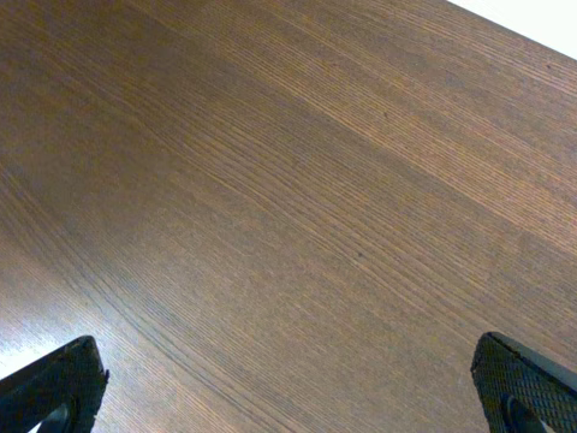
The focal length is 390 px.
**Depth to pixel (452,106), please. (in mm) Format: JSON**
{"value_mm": 346}

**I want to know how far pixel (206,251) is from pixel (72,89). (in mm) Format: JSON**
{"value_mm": 234}

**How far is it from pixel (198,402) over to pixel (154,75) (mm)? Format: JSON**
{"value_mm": 323}

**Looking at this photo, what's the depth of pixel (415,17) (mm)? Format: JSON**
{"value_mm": 362}

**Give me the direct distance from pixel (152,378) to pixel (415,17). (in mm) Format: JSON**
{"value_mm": 417}

